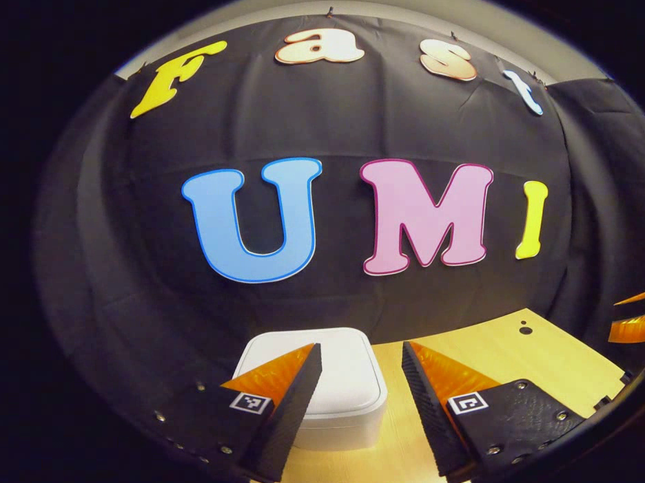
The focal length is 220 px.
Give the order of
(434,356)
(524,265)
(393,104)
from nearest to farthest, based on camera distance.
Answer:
(434,356)
(393,104)
(524,265)

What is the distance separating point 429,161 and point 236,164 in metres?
0.453

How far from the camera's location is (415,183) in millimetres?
459

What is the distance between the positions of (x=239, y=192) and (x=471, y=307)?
80.2 cm

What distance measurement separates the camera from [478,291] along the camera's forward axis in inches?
22.03

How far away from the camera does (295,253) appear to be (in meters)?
0.518

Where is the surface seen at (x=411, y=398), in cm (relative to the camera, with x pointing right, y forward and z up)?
(20.7, 39.6, -45.9)

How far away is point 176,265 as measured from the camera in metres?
0.537

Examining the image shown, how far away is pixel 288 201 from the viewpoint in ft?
1.603

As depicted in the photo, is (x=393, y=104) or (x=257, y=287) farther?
(x=257, y=287)

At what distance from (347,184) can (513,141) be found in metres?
0.533

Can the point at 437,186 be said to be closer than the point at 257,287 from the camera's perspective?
Yes

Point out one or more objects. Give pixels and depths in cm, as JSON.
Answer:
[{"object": "white garbage bin", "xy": [326, 382], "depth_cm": 23.9}]

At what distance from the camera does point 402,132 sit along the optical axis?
1.423 feet

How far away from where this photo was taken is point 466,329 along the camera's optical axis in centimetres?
61.5

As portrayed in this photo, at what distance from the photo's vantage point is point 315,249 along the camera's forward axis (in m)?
0.521

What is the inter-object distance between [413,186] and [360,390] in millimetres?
467

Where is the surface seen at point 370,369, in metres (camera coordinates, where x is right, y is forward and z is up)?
(0.059, 0.255, -0.204)
